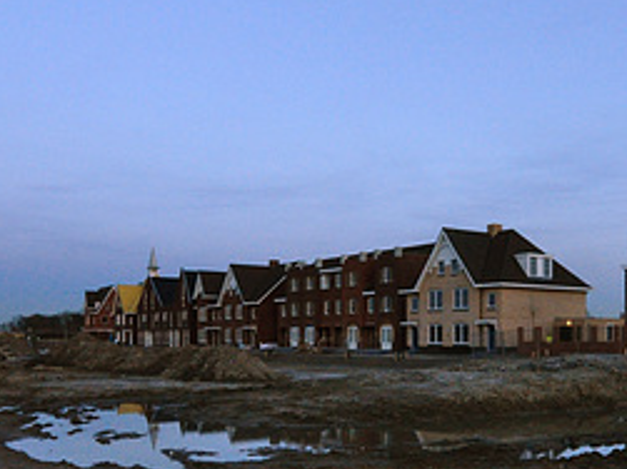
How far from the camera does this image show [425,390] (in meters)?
25.1

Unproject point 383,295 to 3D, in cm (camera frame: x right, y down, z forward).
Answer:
(592, 514, 6772)

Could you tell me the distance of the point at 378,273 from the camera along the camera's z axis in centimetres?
6953

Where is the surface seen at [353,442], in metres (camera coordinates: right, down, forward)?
(0.83, 4.28, 16.50)

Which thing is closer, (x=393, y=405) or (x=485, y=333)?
(x=393, y=405)

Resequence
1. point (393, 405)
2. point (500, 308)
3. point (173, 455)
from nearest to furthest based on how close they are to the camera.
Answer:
point (173, 455) < point (393, 405) < point (500, 308)

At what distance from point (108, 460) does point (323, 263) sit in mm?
61530

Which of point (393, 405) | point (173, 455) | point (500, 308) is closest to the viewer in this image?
point (173, 455)

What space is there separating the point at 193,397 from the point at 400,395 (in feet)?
24.5

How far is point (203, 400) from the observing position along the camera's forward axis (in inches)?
1060

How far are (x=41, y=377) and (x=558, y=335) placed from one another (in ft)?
111

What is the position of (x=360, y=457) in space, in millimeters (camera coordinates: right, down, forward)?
(847, 3976, 14257)

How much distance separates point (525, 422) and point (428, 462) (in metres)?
7.13

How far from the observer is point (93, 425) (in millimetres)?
20867

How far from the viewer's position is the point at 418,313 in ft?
206

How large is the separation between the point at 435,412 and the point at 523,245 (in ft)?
127

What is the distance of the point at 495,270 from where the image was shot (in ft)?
188

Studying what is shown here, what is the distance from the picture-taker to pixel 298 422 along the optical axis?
20.4 meters

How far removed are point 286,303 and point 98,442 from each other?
6351 cm

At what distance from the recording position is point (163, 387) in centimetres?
3393

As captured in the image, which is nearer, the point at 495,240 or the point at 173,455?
the point at 173,455

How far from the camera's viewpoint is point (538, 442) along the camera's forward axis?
15840 mm
